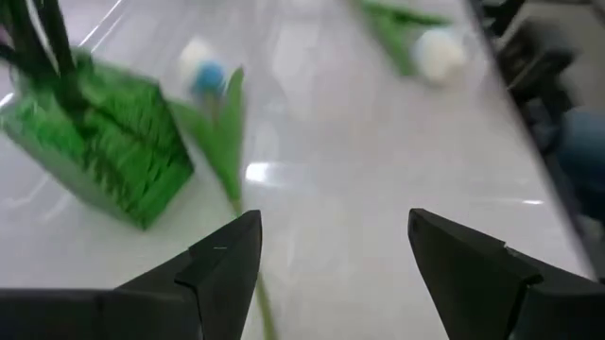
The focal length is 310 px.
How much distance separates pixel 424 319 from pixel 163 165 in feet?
0.556

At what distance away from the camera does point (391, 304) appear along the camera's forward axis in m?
0.166

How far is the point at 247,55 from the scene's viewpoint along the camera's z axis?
28.1 cm

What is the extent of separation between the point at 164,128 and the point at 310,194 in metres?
0.096

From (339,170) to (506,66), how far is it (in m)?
0.194

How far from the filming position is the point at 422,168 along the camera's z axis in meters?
0.220

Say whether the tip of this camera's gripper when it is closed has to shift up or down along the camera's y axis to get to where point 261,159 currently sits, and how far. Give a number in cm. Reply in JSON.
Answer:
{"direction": "up", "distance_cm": 2.9}

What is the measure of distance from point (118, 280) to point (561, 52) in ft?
1.131

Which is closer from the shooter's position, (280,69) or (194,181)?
(194,181)

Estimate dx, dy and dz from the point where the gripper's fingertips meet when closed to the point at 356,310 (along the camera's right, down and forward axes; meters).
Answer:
(0.018, 0.054, 0.054)

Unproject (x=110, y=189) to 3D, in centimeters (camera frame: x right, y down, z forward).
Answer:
(-9.8, 0.8, 15.2)

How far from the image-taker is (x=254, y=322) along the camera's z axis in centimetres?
15.6

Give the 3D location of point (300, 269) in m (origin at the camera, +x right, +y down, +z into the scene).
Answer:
(-0.003, 0.055, 0.174)

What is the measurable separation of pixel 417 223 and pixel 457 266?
0.022 metres

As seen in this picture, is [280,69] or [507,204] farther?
[280,69]

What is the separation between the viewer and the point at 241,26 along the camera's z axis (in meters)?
0.305

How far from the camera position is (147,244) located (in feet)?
0.577

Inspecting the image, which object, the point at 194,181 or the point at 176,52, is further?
the point at 176,52

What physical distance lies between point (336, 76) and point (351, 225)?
0.142m

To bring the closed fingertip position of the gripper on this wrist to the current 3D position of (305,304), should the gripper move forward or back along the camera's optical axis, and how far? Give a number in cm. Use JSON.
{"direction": "forward", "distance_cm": 5.3}

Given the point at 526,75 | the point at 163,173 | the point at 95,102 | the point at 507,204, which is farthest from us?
the point at 526,75

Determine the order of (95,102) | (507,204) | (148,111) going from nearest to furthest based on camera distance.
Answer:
(95,102) < (148,111) < (507,204)

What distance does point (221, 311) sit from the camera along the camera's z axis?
2.82 inches

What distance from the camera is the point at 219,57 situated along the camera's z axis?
0.906ft

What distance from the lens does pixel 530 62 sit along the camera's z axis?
0.249 metres

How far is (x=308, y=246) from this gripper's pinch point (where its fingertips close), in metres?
0.077

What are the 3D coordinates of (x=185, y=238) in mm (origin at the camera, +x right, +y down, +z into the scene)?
(-70, 38, 179)
